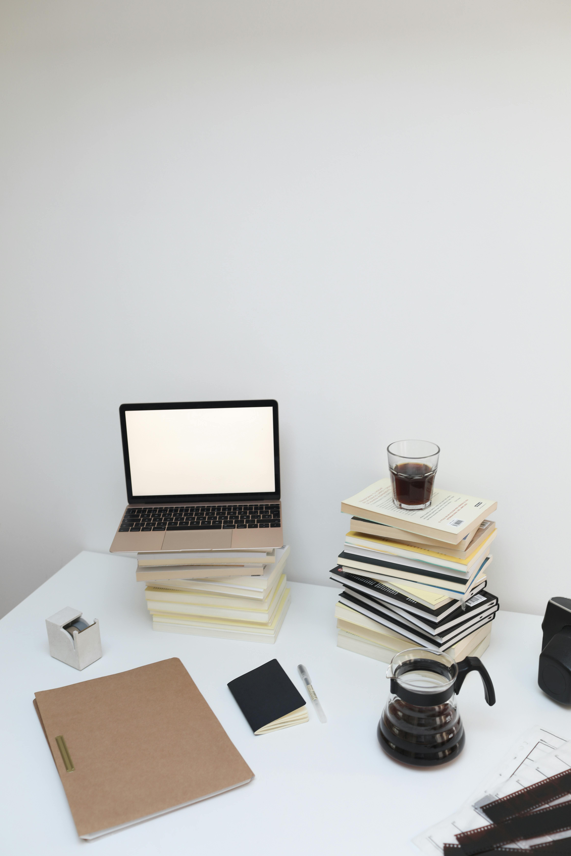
In the comparison between the small black notebook at (269, 698) and the laptop, the closer to the camera is the small black notebook.
Between the surface at (353, 128) and the brown kraft paper folder, the nearer to the camera turns out to be the brown kraft paper folder.
Out of the glass coffee server and the laptop keyboard, the one further from the camera is the laptop keyboard.
In camera coordinates, the surface at (537, 410) has a depth of 1192 mm.
Measured from the camera, the surface at (464, 248) is 1172 mm away.
